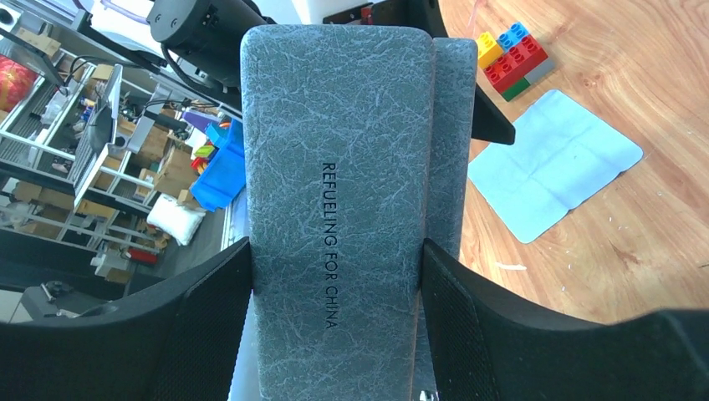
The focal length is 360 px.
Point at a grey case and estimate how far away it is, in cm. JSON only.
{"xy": [338, 79], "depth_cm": 11.4}
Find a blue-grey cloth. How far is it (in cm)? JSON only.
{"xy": [535, 177], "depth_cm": 38.6}
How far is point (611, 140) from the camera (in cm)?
34.2
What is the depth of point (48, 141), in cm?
418.4
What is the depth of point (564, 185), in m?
0.360
